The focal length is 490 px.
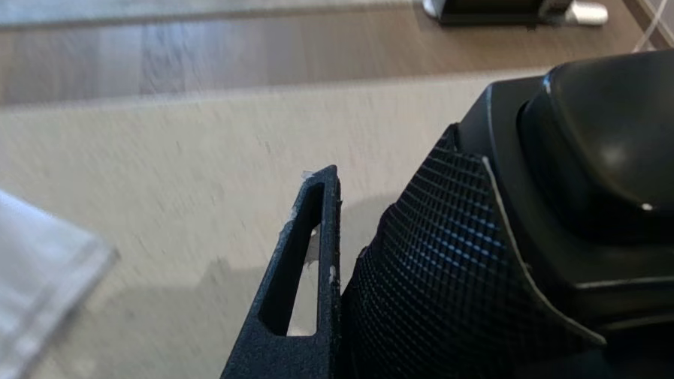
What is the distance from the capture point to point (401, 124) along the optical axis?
0.386 m

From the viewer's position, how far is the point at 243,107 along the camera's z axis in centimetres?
38.5

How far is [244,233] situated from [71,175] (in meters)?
0.130

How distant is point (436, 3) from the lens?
169.3 cm

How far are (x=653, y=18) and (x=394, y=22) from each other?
92.3 centimetres

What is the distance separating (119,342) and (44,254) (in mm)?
76

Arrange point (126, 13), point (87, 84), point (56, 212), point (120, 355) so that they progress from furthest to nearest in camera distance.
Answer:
point (126, 13)
point (87, 84)
point (56, 212)
point (120, 355)

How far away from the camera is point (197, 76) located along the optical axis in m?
1.560

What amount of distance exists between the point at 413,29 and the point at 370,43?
171 millimetres

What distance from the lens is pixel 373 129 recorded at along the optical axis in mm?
382

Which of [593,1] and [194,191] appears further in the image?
[593,1]

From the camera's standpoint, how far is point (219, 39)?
5.429 feet

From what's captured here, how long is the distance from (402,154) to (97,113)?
0.766 feet

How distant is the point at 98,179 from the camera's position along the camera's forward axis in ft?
1.121

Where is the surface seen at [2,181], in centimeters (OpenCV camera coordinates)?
(-22.9, -0.5, 33.5)

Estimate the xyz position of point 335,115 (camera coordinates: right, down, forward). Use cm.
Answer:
(-0.1, -5.9, 38.7)

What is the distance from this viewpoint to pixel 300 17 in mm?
1726

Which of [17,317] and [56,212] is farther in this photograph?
[56,212]

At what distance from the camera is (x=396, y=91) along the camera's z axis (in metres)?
0.405

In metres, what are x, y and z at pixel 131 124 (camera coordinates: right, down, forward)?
(-0.154, -0.048, 0.368)

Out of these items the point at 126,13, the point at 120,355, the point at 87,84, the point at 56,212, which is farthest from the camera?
the point at 126,13

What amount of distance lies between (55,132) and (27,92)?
1.360 m
